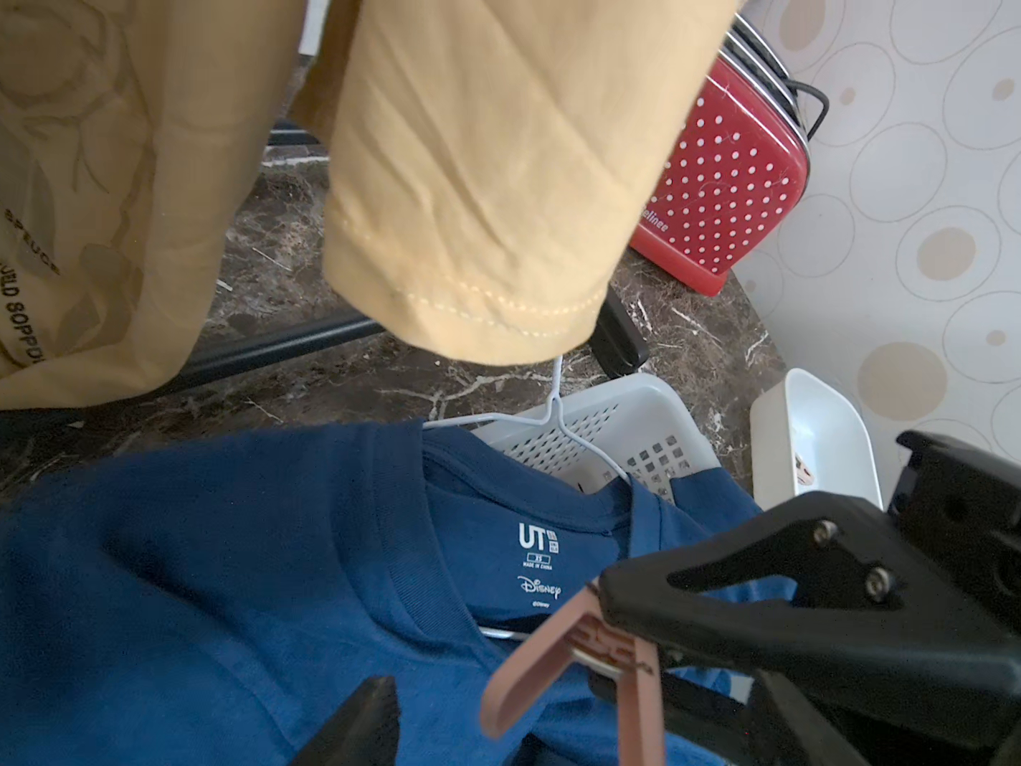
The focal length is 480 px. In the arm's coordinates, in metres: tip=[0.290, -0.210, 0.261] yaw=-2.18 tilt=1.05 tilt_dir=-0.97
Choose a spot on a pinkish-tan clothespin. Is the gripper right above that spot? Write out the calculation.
Pinkish-tan clothespin: at (538, 667)
Going straight down, the gripper lands at: (546, 702)
Offset right in the picture ≈ -0.003 m
Offset up in the picture ≈ 0.005 m
Picture right, in the arm's axes = (cos(yaw), sin(yaw)) = (cos(-2.18), sin(-2.18)) = (-0.572, -0.820)
Picture up, in the arm's axes = (-sin(yaw), cos(yaw)) = (0.820, -0.572)
Move = offset right * picture right + offset up * picture up = -0.003 * (-0.572, -0.820) + 0.005 * (0.820, -0.572) = (0.006, 0.000) m
Goal = tip + move = (0.290, -0.210) + (0.006, 0.000) = (0.296, -0.210) m
Length of the move = sqrt(0.006^2 + 0.000^2) = 0.006 m
Lined up (within 0.02 m)? 0.006 < 0.02, so yes
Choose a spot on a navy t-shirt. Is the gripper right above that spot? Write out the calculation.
Navy t-shirt: at (186, 596)
Going straight down, the gripper lands at: (546, 702)
Offset right in the picture ≈ -0.080 m
Offset up in the picture ≈ 0.029 m
Picture right, in the arm's axes = (cos(yaw), sin(yaw)) = (cos(-2.18), sin(-2.18)) = (-0.572, -0.820)
Picture up, in the arm's axes = (-sin(yaw), cos(yaw)) = (0.820, -0.572)
Move = offset right * picture right + offset up * picture up = -0.080 * (-0.572, -0.820) + 0.029 * (0.820, -0.572) = (0.070, 0.049) m
Goal = tip + move = (0.290, -0.210) + (0.070, 0.049) = (0.360, -0.161) m
Length of the move = sqrt(0.070^2 + 0.049^2) = 0.085 m
Lined up (within 0.02 m)? 0.085 >= 0.02, so no
